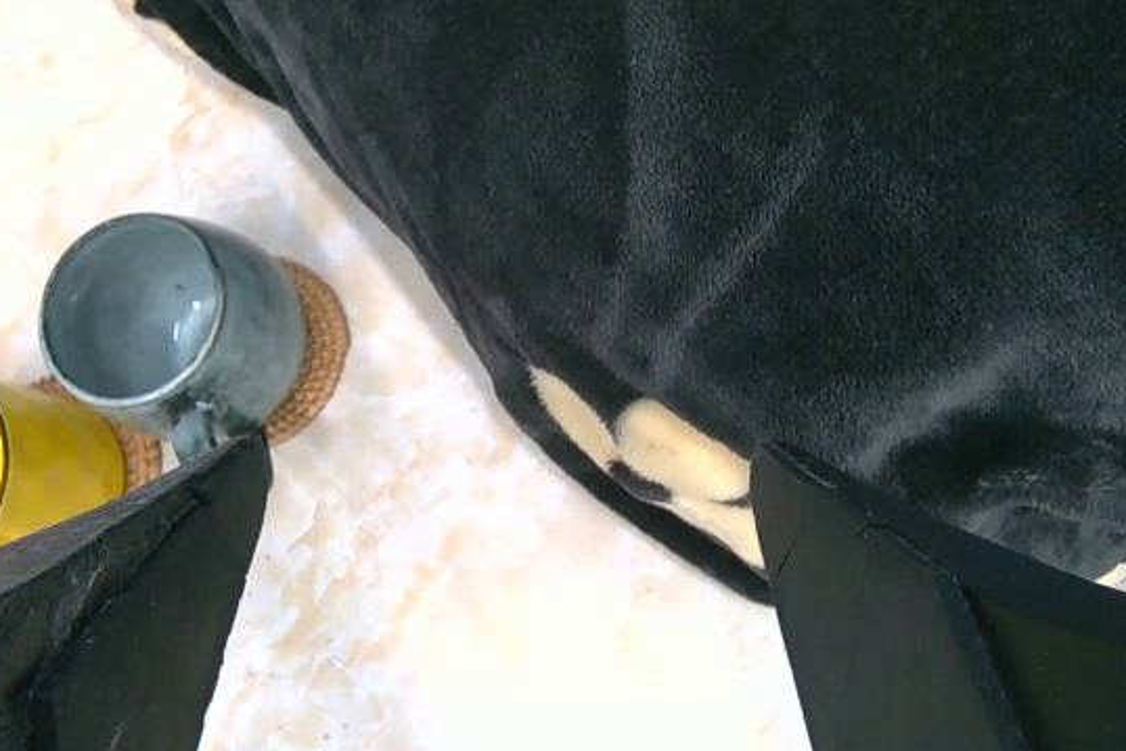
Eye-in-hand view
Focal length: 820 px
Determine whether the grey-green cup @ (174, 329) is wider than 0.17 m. No
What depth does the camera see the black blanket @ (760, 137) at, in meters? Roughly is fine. 0.16 m
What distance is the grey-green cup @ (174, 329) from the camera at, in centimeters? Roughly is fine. 40 cm
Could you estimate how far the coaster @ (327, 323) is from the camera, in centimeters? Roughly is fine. 40 cm
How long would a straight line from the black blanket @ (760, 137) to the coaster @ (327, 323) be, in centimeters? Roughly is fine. 29 cm
